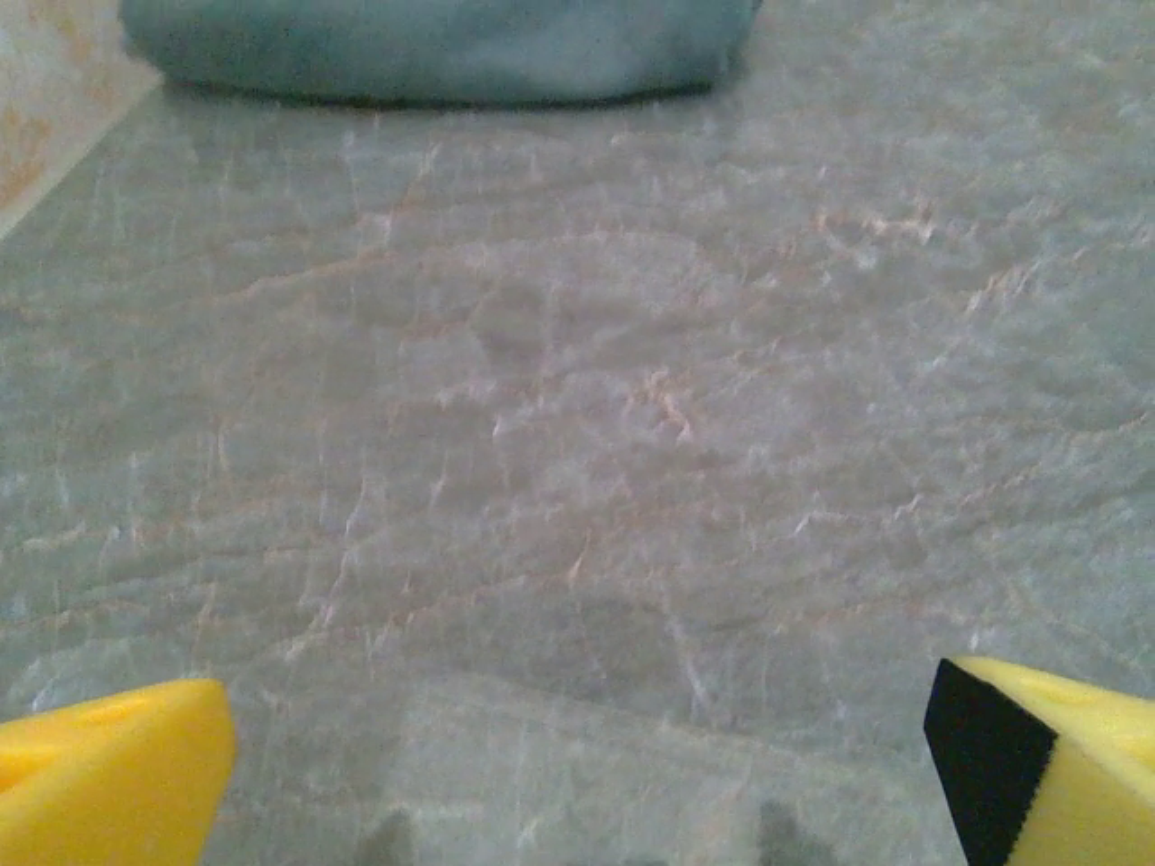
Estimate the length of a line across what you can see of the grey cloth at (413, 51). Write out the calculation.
Real span ~ 22.6 cm
Edges: (134, 51), (737, 51)
Span in pixels = 737 - 134 = 603 px
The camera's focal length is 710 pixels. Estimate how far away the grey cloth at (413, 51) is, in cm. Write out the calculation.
Depth = focal length * real span / span in pixels = 710 * 22.6 / 603 = 26.6 cm
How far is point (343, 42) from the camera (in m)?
0.256
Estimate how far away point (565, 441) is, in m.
0.181
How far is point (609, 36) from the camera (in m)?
0.260
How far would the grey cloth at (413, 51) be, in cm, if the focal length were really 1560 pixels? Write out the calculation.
Depth = focal length * real span / span in pixels = 1560 * 22.6 / 603 = 58.5 cm
